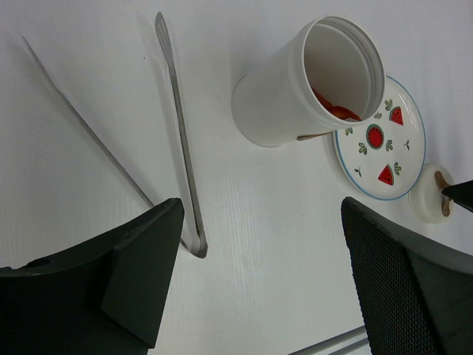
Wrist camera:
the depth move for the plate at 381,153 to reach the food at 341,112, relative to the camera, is closer
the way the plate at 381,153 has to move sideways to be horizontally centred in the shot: left.
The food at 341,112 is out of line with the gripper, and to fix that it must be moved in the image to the left.
